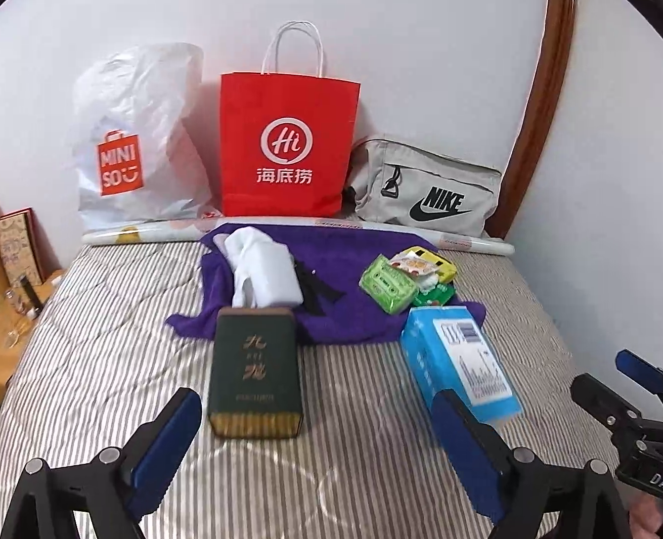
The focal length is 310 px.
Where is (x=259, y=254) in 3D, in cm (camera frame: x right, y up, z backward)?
(-8.5, 1.9, -35.4)

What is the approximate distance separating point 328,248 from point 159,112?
14.08 inches

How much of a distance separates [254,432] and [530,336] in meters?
0.465

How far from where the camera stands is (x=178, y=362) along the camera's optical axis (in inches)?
11.77

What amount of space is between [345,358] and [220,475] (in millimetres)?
194

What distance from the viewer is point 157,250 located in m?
0.451

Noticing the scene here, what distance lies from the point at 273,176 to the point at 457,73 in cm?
48.1

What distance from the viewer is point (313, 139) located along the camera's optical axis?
0.488 metres

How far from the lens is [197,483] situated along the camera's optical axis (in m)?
0.201

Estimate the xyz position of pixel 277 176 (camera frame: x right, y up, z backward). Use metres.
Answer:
(-0.093, 0.167, -0.518)

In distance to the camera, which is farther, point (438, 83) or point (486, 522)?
point (438, 83)

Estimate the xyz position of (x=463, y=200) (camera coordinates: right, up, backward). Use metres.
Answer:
(0.272, 0.149, -0.577)

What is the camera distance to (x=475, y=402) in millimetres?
253

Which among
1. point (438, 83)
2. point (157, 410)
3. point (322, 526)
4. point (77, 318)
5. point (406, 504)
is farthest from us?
point (438, 83)

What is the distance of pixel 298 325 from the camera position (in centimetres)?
33.0

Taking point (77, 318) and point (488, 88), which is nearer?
point (77, 318)

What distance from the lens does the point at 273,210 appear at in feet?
1.822

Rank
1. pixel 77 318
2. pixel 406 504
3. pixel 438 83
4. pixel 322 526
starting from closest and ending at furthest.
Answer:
pixel 322 526 → pixel 406 504 → pixel 77 318 → pixel 438 83

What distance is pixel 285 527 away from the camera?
186 millimetres

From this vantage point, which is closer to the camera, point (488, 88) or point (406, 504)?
point (406, 504)

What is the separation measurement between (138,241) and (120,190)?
0.095 meters

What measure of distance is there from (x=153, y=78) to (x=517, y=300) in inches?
29.40

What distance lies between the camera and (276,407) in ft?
0.719
